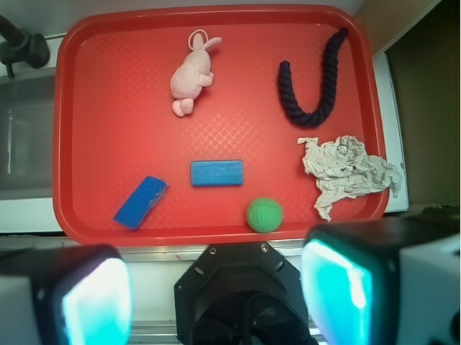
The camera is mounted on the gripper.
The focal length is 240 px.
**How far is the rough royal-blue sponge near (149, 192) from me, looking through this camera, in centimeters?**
27.0 cm.

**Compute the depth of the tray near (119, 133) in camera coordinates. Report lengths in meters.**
0.295 m.

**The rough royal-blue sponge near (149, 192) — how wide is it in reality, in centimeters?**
2.7 cm.

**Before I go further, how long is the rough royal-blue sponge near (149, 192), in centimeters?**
6.6 cm.

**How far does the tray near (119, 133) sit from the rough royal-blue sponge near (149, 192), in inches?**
3.5 in.

